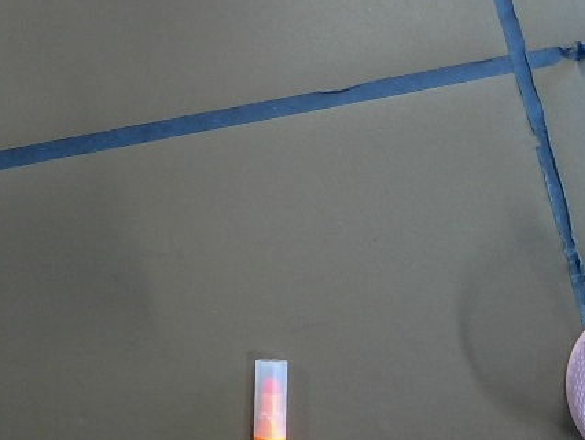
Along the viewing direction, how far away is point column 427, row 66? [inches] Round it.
14 inches.
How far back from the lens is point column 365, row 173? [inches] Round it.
13 inches.
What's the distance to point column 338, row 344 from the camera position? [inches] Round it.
13 inches.
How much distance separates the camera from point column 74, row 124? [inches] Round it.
13 inches.
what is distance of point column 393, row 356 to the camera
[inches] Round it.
13 inches.
